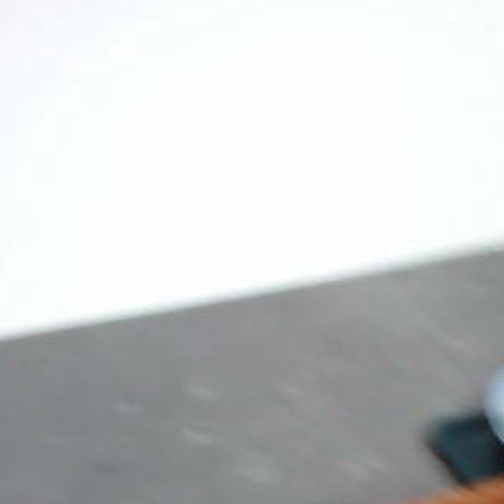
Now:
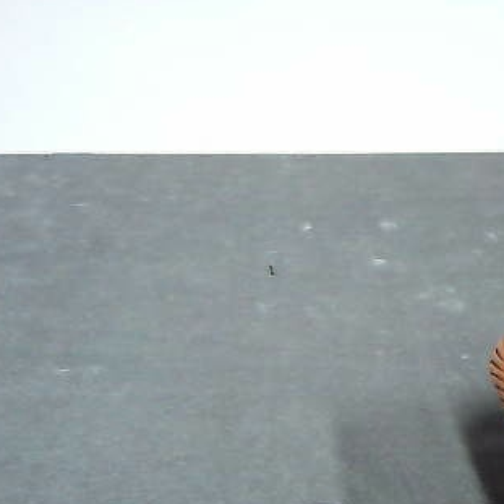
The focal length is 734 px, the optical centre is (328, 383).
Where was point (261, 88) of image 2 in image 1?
[66, 274]
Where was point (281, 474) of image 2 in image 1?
out of view
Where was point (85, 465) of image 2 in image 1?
out of view
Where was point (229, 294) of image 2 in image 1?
out of view
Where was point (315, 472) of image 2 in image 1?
out of view
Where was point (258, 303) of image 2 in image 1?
out of view
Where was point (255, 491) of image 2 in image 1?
out of view
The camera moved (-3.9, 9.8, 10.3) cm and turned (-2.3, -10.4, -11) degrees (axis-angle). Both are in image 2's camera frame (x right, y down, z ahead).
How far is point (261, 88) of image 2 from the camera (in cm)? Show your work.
Match in image 1: (66, 274)
Lens distortion: small
Without the rotation = (66, 274) rotated by (2.3, 10.4, 11) degrees = (233, 215)
Disparity in y = 215 - 88 = 127 px
Pixels from centre = 215 - 383 = -168 px
Depth = (focal length × move down - pixels from centre × move ahead) / disparity = (734 × 9.8 - (-168) × 10.3) / 127 = (7193.2 - (-1730.4)) / 127 = 8923.6 / 127 = 70.3 cm
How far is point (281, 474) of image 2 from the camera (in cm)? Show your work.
Match in image 1: out of view, so can't triangulate
Estimated depth ≈ 33.1 cm
